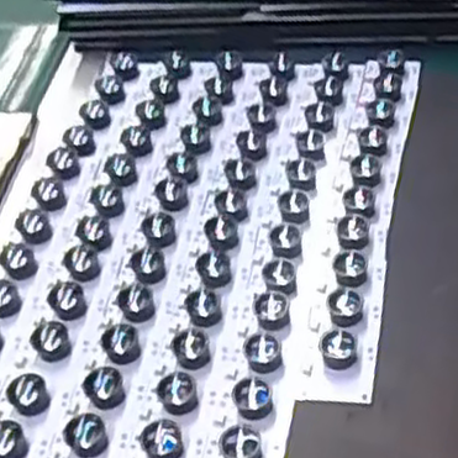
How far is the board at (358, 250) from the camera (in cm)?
61.9
